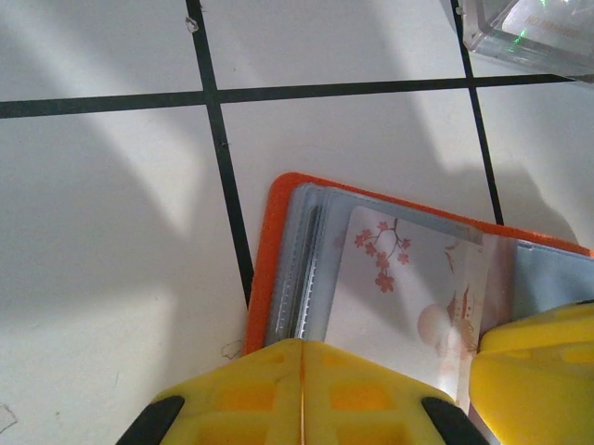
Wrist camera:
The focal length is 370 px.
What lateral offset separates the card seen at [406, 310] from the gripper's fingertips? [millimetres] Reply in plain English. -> Should be 31 millimetres to the right.
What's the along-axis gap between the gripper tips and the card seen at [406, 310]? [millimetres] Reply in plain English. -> About 17 millimetres.
